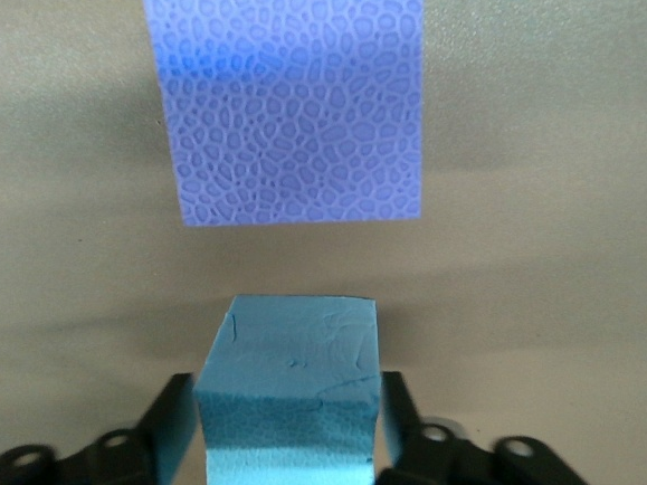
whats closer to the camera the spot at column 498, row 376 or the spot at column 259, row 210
the spot at column 259, row 210
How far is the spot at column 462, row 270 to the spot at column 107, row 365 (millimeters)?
168 millimetres
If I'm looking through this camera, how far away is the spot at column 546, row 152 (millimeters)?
156 millimetres
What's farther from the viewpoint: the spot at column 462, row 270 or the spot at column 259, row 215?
the spot at column 462, row 270
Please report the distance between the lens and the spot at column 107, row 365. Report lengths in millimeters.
204 millimetres
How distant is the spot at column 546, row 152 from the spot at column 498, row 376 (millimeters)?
100 millimetres
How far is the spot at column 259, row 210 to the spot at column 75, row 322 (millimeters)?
141 millimetres
